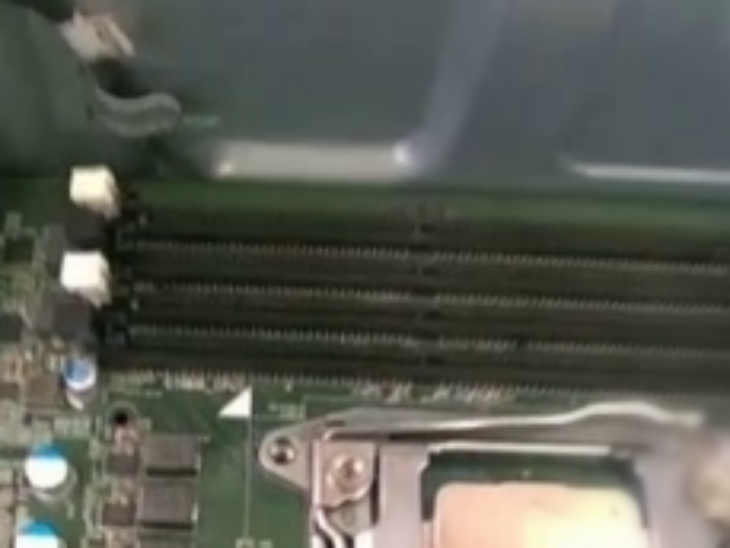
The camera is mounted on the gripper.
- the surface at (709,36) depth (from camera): 20.2 cm
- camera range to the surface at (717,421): 22.3 cm
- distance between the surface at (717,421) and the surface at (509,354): 4.3 cm
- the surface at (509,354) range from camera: 22.2 cm
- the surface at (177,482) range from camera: 19.9 cm
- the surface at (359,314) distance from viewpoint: 22.3 cm
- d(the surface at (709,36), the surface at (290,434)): 10.6 cm
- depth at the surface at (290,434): 20.8 cm
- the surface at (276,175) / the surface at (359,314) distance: 3.9 cm
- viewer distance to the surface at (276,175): 23.8 cm
